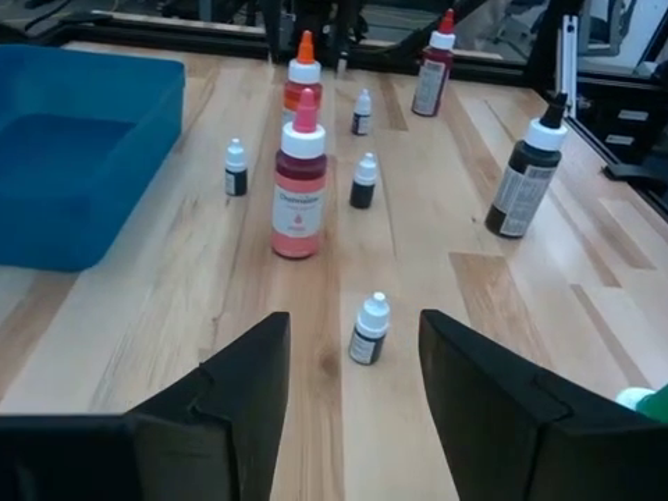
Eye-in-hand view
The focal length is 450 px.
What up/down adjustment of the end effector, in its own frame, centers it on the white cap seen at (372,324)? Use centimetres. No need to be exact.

Shift 7 cm down.

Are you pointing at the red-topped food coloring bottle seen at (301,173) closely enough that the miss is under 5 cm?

Yep.

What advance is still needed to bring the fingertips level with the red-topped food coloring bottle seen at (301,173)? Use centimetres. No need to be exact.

Looks like 20 cm.

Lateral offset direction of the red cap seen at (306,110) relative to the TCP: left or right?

Left.

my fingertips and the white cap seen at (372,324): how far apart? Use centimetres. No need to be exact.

15 cm in a straight line.

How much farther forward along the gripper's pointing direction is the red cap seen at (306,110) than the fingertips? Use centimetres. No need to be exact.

Roughly 20 cm ahead of the tips.

